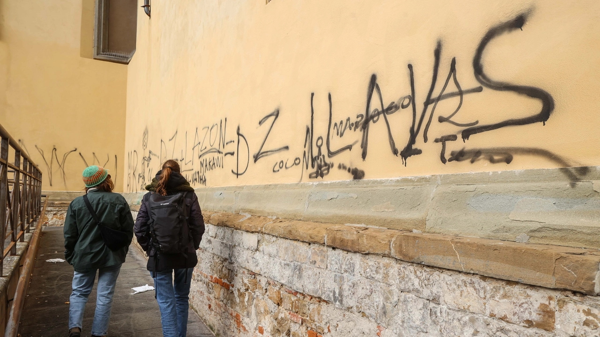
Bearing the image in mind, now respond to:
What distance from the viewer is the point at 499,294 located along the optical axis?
1669mm

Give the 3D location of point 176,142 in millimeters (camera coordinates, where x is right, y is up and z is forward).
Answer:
(-2109, 446, 7000)

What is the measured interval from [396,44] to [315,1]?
3.74 ft

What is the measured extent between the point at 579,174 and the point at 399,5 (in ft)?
4.83

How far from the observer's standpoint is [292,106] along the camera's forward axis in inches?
143

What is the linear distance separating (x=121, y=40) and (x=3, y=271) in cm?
1252

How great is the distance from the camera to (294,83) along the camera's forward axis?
3.63 m

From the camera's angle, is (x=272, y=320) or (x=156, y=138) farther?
(x=156, y=138)

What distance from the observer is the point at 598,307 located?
1.38m

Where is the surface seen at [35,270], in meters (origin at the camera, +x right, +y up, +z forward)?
(-4.12, -1.59, 6.36)

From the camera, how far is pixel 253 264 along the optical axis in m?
3.67

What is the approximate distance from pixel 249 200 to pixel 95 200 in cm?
143

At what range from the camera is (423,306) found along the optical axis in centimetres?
199

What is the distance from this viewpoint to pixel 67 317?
4.42 m

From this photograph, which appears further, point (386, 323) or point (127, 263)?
point (127, 263)

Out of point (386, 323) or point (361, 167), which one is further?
point (361, 167)

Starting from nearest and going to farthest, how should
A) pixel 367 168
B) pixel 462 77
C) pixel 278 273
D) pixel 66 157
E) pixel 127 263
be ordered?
pixel 462 77
pixel 367 168
pixel 278 273
pixel 127 263
pixel 66 157

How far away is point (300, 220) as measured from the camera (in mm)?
3238

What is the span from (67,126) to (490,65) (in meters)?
13.6

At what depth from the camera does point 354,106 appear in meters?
2.89

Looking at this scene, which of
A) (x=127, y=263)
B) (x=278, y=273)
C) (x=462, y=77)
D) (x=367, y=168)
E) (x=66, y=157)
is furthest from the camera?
(x=66, y=157)

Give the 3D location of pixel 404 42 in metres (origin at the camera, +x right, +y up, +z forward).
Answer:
(0.64, 0.77, 2.51)

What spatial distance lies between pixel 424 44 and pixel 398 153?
25.9 inches
